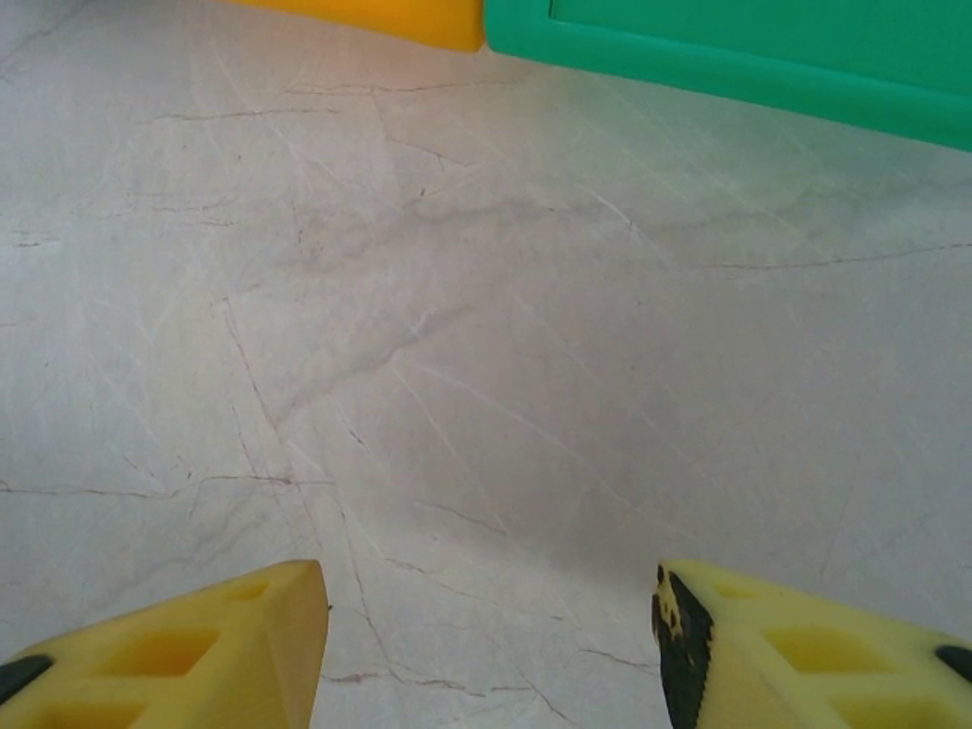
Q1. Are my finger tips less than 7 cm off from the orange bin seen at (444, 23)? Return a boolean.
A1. False

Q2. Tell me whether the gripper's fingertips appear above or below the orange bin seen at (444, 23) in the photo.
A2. Below

